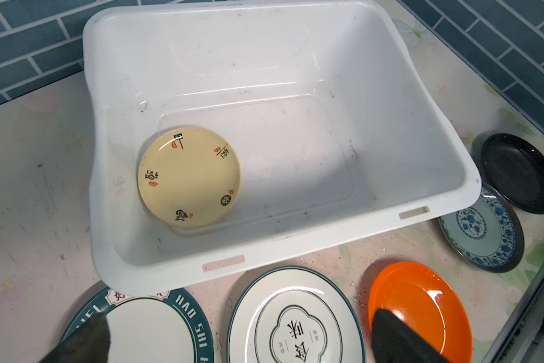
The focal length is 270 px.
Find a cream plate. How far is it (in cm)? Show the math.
Location: (189, 171)
Edges: (189, 127), (189, 228)
Span in the image = 228 - 127 = 101 px
True span ≈ 14.9 cm
Distance from the camera = focal length * true span / span in the image = 270 * 14.9 / 101 = 39.8 cm
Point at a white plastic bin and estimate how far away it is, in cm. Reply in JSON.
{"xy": [293, 74], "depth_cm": 49.3}
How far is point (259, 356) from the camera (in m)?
0.341
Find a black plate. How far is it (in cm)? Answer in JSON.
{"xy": [518, 171], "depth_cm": 51.1}
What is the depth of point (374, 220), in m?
0.274
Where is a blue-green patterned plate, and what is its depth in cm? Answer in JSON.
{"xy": [484, 230], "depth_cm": 45.5}
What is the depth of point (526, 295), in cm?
42.8
